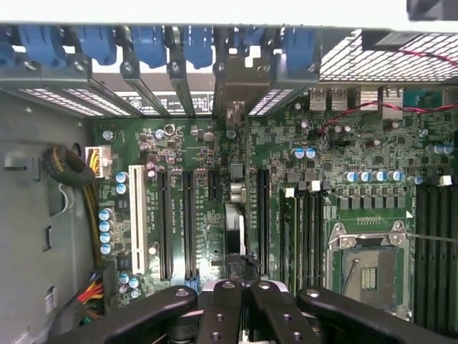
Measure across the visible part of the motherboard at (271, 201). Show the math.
True size: about 28.3 cm
Endpoints: (99, 194), (427, 209)
Size in pixels = sqrt((427 - 99)^2 + (209 - 194)^2) = 328 px
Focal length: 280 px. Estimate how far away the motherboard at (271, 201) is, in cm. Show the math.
Depth = focal length * true size / size in pixels = 280 * 28.3 / 328 = 24.2 cm
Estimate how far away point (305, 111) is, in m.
0.234
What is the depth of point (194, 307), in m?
0.098
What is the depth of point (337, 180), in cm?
24.3
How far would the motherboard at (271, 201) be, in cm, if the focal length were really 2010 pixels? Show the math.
Depth = focal length * true size / size in pixels = 2010 * 28.3 / 328 = 173.4 cm
